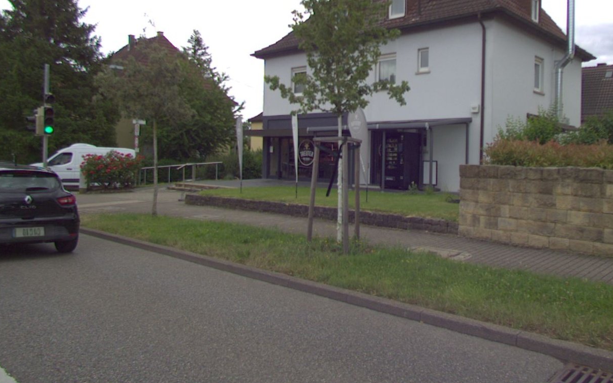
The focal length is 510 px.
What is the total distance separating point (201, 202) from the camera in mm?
15888

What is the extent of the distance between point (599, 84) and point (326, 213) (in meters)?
37.4

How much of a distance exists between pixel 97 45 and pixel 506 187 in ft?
100

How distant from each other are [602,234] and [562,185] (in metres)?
0.94

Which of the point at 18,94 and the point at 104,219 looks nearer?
the point at 104,219

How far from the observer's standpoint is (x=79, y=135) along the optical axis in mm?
32088

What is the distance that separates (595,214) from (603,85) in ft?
125

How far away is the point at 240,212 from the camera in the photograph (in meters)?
14.3

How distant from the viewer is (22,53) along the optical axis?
31.2 meters

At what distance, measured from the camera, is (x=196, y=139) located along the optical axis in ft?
121

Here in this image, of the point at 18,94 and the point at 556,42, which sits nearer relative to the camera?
the point at 556,42

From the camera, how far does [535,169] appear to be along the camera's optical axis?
27.4ft

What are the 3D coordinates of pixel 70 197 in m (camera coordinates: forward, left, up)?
(8.48, 3.73, -0.08)

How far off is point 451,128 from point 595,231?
36.2ft

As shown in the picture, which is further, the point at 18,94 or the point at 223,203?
the point at 18,94

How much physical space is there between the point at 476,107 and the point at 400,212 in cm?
833

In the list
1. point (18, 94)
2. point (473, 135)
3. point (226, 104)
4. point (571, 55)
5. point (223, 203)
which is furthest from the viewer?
point (226, 104)

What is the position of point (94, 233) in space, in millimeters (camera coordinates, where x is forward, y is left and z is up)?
(10773, 4258, -802)

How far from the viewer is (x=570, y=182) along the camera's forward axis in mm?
7960

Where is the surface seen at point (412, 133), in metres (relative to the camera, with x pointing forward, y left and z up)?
(19.57, -4.21, 2.23)

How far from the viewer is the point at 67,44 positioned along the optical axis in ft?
106

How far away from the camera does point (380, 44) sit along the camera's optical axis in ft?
27.4

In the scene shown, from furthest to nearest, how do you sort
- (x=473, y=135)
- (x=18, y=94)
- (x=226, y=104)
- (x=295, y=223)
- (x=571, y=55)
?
(x=226, y=104) → (x=18, y=94) → (x=571, y=55) → (x=473, y=135) → (x=295, y=223)
